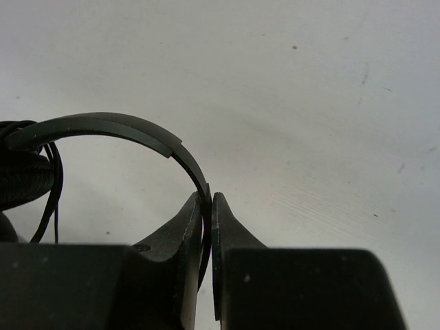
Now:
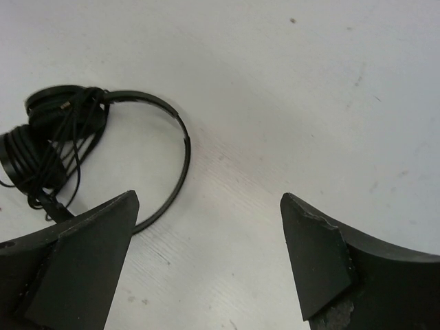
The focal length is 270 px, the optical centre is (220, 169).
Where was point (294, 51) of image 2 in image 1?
[300, 71]
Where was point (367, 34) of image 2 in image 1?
[364, 37]
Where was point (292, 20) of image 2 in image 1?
[294, 47]
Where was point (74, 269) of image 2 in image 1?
on the gripper
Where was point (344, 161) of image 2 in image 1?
[365, 151]
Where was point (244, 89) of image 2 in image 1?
[264, 111]
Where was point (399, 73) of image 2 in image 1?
[405, 61]
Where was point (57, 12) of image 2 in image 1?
[126, 91]
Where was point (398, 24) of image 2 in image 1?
[394, 20]
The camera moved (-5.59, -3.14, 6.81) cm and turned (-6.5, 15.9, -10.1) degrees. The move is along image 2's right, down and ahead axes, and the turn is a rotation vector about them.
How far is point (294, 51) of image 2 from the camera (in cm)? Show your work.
Match in image 1: (300, 71)
Lens distortion: small
Corrected for the turn = (300, 71) rotated by (6.5, -15.9, 10.1) degrees = (243, 50)
Disparity in x = 243 - 294 = -51 px
Pixels from centre = 243 - 220 = 23 px
Depth = (focal length × move right - pixels from centre × move ahead) / disparity = (270 × (-5.59) - 23 × 6.81) / (-51) = (-1509.3 - 156.63) / (-51) = -1665.93 / (-51) = 32.7 cm
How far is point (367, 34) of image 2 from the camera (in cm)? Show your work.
Match in image 1: (364, 37)
Lens distortion: small
Corrected for the turn = (364, 37) rotated by (6.5, -15.9, 10.1) degrees = (305, 34)
Disparity in x = 305 - 367 = -62 px
Pixels from centre = 305 - 220 = 85 px
Depth = (focal length × move right - pixels from centre × move ahead) / disparity = (270 × (-5.59) - 85 × 6.81) / (-62) = (-1509.3 - 578.85) / (-62) = -2088.15 / (-62) = 33.7 cm
